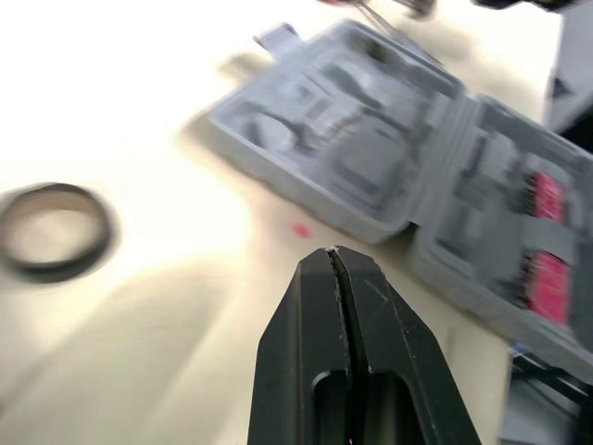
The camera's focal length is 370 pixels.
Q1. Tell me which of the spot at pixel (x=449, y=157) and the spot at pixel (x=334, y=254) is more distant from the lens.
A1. spot at pixel (x=449, y=157)

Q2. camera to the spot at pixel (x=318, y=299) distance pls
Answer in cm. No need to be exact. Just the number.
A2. 7

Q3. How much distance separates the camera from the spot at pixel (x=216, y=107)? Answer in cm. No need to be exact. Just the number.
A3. 19

